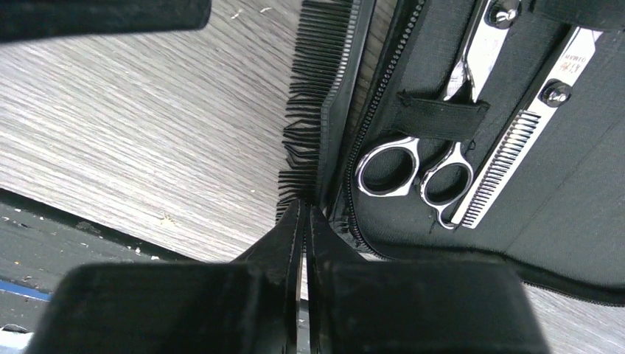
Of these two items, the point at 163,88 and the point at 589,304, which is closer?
the point at 163,88

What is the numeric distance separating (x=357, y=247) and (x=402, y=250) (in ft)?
0.081

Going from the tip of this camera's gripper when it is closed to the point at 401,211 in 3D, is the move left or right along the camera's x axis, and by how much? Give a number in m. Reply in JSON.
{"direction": "right", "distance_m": 0.044}

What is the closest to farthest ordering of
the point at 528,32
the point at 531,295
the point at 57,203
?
1. the point at 528,32
2. the point at 57,203
3. the point at 531,295

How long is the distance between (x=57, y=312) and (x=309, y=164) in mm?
110

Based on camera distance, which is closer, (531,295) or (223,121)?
(223,121)

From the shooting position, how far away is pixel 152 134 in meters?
0.126

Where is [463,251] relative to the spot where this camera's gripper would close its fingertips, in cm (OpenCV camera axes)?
(8.3, 2.3, 2.1)

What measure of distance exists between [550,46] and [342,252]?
102 millimetres

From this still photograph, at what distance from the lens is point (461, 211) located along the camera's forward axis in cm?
15.0

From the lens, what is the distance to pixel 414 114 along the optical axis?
0.381 feet

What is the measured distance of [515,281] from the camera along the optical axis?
0.034 meters

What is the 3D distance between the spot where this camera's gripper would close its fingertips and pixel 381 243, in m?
0.042

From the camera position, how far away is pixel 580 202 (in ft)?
0.506

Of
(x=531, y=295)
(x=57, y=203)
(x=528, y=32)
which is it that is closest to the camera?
(x=528, y=32)

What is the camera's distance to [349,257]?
0.086 metres

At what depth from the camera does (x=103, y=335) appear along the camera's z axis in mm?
30

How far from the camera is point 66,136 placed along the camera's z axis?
0.124 m

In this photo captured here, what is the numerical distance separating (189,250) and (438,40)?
149mm

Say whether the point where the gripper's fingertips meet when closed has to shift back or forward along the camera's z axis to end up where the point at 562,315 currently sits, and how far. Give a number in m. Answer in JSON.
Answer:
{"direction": "forward", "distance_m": 0.086}

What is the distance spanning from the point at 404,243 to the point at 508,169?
0.194ft

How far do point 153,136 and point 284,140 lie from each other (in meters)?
0.052

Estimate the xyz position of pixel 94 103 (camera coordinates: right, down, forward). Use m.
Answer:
(-0.081, -0.028, 0.117)

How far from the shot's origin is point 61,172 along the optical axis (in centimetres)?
13.3

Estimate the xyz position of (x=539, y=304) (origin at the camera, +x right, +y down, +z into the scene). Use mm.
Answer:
(159, 90, 223)

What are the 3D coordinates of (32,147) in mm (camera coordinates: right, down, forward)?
(-112, -12, 125)

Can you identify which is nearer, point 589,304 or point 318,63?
point 318,63
